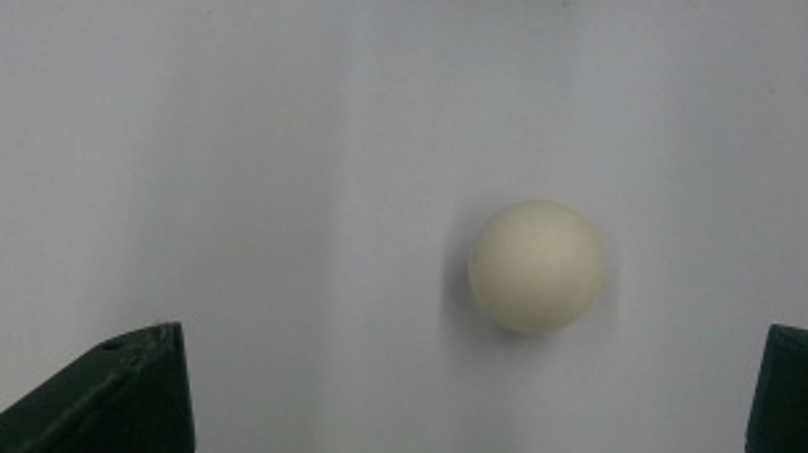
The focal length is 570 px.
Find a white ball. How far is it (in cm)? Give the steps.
Location: (535, 262)
Opposite edges: (481, 230), (591, 304)
Span in the image = sqrt((591 - 481)^2 + (304 - 230)^2) = 133 px
Actual span ≈ 3.7 cm
Distance from the camera = focal length * actual span / span in the image = 570 * 3.7 / 133 = 15.9 cm
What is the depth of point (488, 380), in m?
0.19
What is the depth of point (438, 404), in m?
0.19
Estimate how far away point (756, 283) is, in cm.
18.5
